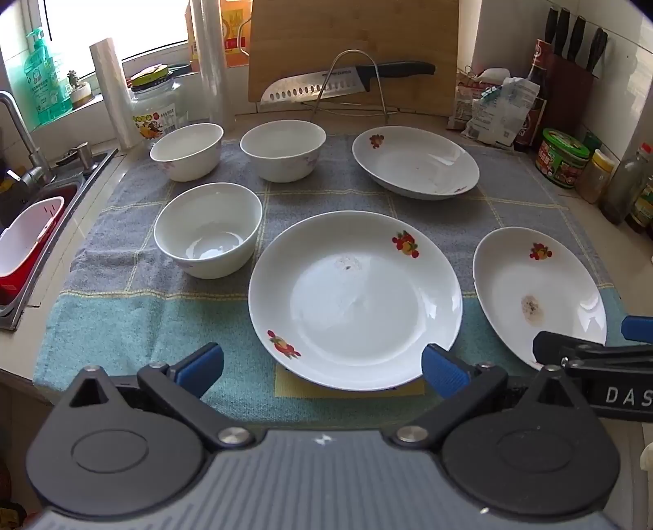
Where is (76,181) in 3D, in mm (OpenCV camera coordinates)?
(-501, -190, 446)

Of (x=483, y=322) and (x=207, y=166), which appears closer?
(x=483, y=322)

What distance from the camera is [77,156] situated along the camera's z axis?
18.47 inches

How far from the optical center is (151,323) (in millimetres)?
260

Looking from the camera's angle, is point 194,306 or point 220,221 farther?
point 220,221

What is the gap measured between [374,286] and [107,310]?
28.5cm

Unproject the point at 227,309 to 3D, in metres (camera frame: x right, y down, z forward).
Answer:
(-0.089, 0.033, 0.274)

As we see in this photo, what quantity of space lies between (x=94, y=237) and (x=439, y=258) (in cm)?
42.6

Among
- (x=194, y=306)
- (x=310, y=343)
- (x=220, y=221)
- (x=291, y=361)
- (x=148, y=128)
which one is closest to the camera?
(x=291, y=361)

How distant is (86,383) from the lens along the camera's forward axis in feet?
0.227

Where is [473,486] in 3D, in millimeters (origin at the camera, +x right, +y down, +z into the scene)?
(27, 38, 40)

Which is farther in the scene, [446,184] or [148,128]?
[148,128]

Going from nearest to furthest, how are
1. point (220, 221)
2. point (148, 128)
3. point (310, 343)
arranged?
point (310, 343), point (220, 221), point (148, 128)

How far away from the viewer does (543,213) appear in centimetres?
36.7

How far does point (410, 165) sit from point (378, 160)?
0.157ft

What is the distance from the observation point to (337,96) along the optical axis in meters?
0.444

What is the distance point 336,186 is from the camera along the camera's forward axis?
38.4 centimetres

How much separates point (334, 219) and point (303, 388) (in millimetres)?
166

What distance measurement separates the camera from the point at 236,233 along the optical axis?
317 millimetres

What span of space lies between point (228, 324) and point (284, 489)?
23.5cm

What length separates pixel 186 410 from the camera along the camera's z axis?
0.219ft

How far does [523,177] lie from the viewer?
42.3 cm

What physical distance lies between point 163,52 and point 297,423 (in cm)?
77.3
